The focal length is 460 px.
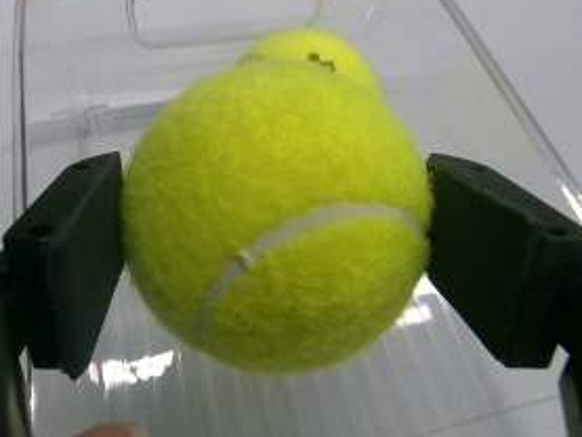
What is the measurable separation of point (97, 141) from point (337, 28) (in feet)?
0.528

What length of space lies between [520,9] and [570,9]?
0.121ft

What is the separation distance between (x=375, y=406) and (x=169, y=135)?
0.451 feet

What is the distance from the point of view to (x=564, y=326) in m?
0.082

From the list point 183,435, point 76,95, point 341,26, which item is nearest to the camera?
point 183,435

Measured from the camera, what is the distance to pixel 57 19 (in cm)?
25.3

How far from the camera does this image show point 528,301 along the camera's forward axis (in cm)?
8.1

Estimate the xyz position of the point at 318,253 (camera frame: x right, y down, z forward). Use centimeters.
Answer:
(0.4, 0.5, 6.8)

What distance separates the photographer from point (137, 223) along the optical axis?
7.6 centimetres

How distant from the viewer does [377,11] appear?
0.983ft

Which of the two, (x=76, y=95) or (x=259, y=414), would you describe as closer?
(x=259, y=414)

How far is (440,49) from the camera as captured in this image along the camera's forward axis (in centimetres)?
28.9

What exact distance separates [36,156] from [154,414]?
13.3 cm

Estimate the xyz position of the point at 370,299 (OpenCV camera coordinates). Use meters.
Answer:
(0.013, 0.013, 0.075)

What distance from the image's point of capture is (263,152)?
0.221 ft

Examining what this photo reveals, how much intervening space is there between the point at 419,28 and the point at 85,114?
0.209 metres

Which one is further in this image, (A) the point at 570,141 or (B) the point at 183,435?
(A) the point at 570,141

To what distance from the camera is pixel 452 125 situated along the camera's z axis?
10.09 inches

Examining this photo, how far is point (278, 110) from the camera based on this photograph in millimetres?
70

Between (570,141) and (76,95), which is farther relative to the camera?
(570,141)

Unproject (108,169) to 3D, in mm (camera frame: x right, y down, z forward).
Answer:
(-37, -10, 90)

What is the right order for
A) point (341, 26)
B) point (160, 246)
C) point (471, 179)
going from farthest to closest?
point (341, 26), point (471, 179), point (160, 246)

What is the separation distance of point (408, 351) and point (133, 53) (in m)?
0.209
